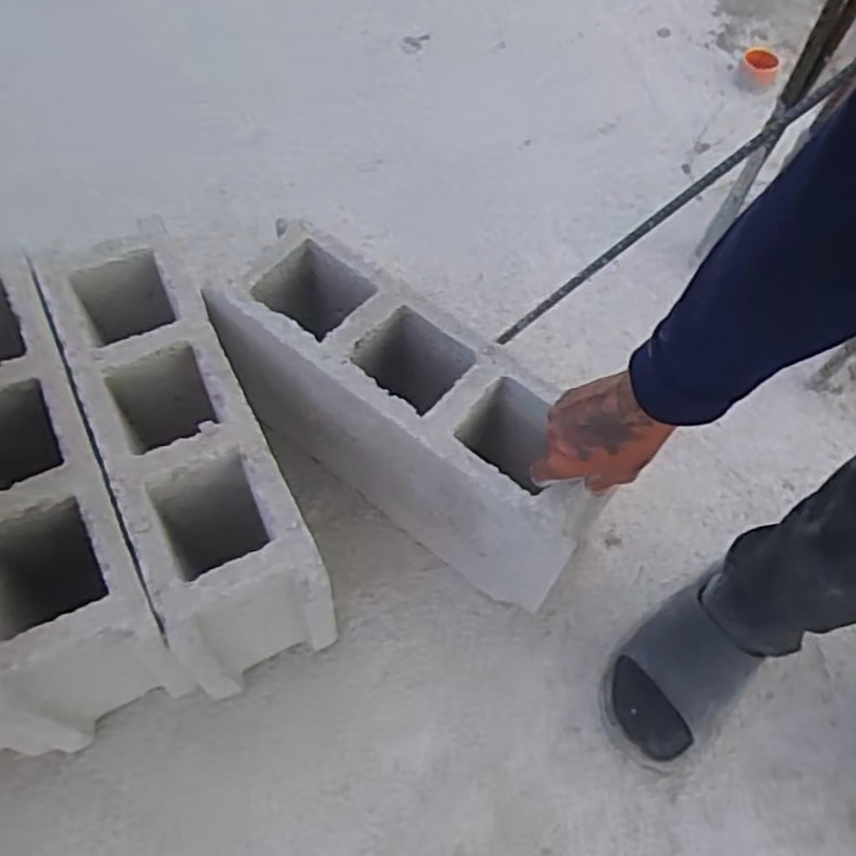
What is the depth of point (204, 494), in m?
0.624
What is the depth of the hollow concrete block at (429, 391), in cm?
70.3
